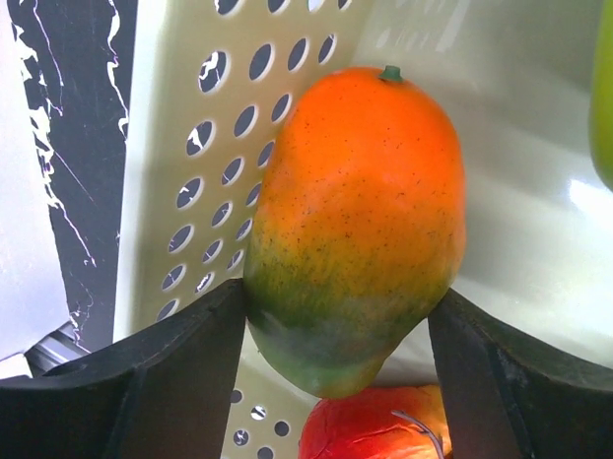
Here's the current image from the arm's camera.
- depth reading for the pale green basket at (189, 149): 8.7cm
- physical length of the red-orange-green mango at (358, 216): 10.5cm
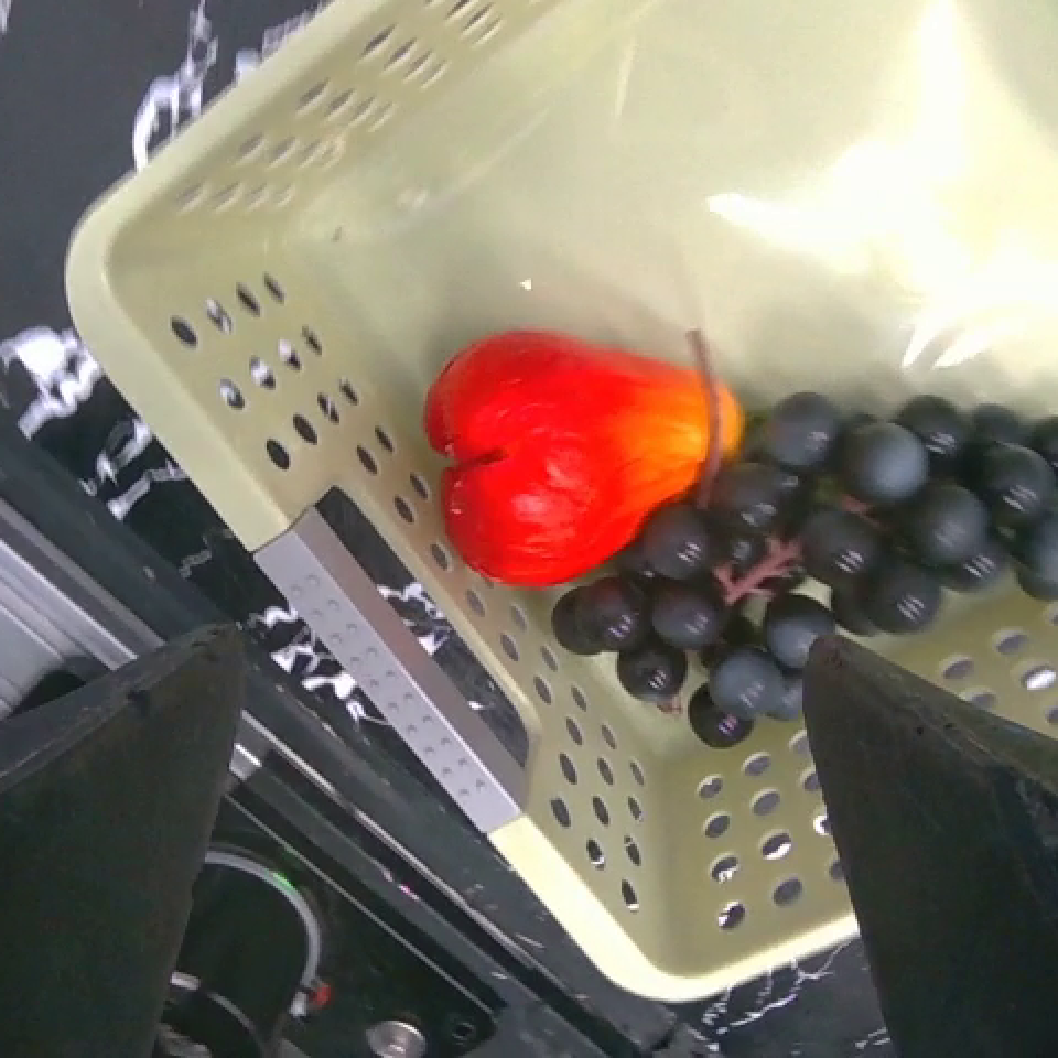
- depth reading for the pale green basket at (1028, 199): 22.3cm
